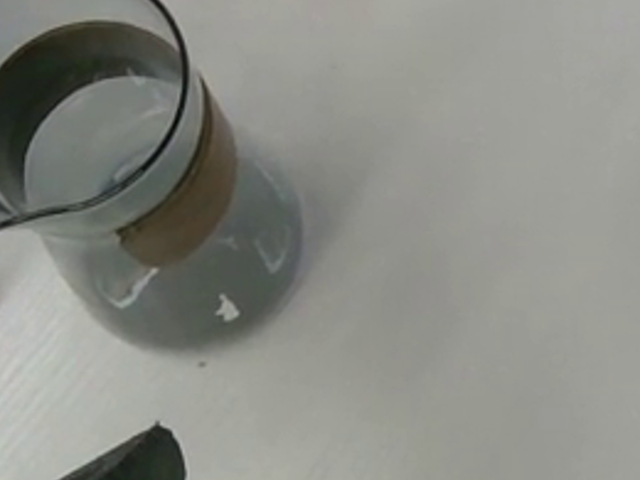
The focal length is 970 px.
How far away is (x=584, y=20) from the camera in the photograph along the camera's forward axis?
1.276ft

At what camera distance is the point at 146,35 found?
0.901 feet

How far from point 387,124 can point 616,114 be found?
0.090 meters

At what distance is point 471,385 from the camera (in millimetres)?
350

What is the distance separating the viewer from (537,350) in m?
0.350

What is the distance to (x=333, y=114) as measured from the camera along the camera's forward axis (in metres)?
0.392

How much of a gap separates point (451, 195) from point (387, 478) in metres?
0.111

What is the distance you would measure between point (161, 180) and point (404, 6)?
0.588ft

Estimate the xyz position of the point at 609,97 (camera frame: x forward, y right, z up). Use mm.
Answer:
(377, 115, 57)

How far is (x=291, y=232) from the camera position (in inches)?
14.80

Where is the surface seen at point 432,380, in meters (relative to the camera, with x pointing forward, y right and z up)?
(0.353, 0.042, -0.052)

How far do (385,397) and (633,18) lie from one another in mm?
183

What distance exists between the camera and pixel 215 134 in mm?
285

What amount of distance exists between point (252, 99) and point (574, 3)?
0.136m

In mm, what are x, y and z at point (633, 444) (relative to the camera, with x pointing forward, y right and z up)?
(334, 114, -74)

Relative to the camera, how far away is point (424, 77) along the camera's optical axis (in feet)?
1.283

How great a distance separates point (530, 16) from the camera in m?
0.393
